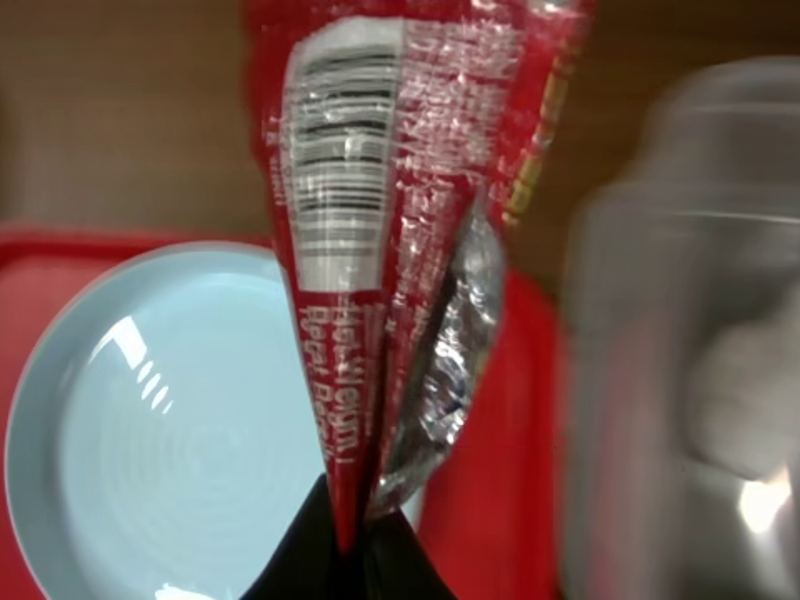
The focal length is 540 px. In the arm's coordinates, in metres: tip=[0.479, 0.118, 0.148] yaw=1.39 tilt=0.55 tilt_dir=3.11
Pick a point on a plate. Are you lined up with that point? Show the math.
Plate: at (164, 465)
Spot straight below the gripper: (381, 415)
Offset right in the picture ~ -0.101 m
Offset up in the picture ~ -0.025 m
Picture right, in the arm's axes = (cos(yaw), sin(yaw)) = (cos(1.39), sin(1.39)) = (0.180, 0.984)
Picture up, in the arm's axes = (-sin(yaw), cos(yaw)) = (-0.984, 0.180)
Move = offset right * picture right + offset up * picture up = -0.101 * (0.180, 0.984) + (-0.025) * (-0.984, 0.180) = (0.006, -0.104) m
New position = tip + move = (0.479, 0.118) + (0.006, -0.104) = (0.485, 0.014) m
Length of the move = sqrt(0.006**2 + (-0.104)**2) = 0.104 m
Lined up (within 0.02 m)? 0.104 >= 0.02, so no
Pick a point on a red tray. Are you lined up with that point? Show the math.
Red tray: at (15, 274)
Spot straight below the gripper: (381, 415)
Offset right in the picture ~ -0.185 m
Offset up in the picture ~ 0.068 m
Picture right, in the arm's axes = (cos(yaw), sin(yaw)) = (cos(1.39), sin(1.39)) = (0.180, 0.984)
Picture up, in the arm's axes = (-sin(yaw), cos(yaw)) = (-0.984, 0.180)
Move = offset right * picture right + offset up * picture up = -0.185 * (0.180, 0.984) + 0.068 * (-0.984, 0.180) = (-0.100, -0.170) m
New position = tip + move = (0.479, 0.118) + (-0.100, -0.170) = (0.379, -0.052) m
Length of the move = sqrt((-0.100)**2 + (-0.170)**2) = 0.197 m
Lined up (within 0.02 m)? 0.197 >= 0.02, so no
